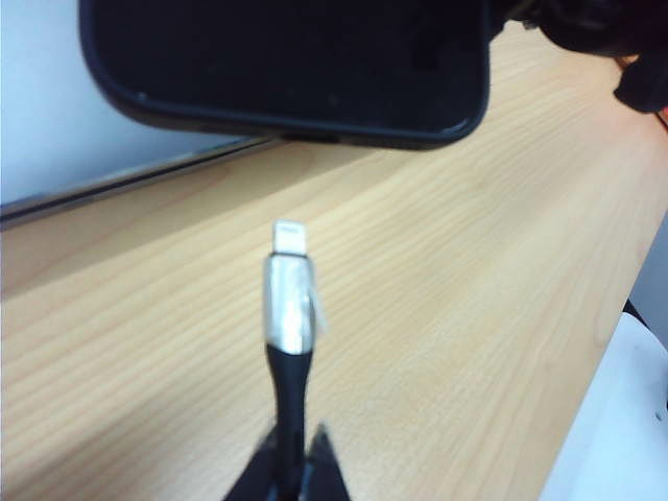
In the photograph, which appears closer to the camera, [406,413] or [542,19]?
[542,19]

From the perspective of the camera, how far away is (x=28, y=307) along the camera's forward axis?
13.4 cm

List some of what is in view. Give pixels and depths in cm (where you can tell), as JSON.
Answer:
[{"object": "port", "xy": [310, 137], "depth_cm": 9.0}, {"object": "plug", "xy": [289, 287], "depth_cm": 8.6}, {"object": "cable", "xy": [289, 412]}]

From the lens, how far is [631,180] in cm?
49.3

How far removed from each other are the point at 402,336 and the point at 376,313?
16 mm

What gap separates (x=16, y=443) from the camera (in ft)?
0.391

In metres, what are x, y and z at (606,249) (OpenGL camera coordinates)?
(0.210, 0.001, -0.379)

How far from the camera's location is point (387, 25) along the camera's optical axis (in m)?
0.093

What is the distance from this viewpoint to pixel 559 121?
0.450 meters

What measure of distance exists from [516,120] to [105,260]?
34.2 cm

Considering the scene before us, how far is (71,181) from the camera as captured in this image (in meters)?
0.138

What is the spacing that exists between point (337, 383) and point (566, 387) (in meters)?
0.153

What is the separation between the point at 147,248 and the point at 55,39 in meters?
0.074

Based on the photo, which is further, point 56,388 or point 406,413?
point 406,413

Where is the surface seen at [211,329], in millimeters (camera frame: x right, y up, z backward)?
(-45, -27, -162)

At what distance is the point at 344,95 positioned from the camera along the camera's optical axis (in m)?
0.090

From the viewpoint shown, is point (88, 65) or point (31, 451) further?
point (31, 451)

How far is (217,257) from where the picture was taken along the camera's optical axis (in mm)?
176
